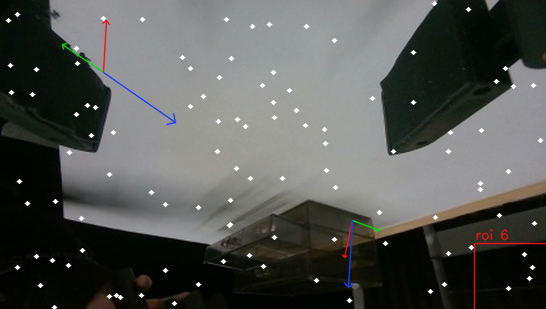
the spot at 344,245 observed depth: 401 mm
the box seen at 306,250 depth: 368 mm
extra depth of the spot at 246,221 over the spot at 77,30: 314 mm
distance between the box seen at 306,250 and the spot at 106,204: 318 mm
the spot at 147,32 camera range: 180 mm
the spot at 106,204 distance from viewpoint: 437 mm
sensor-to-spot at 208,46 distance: 188 mm
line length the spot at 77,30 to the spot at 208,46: 84 mm
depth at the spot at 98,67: 204 mm
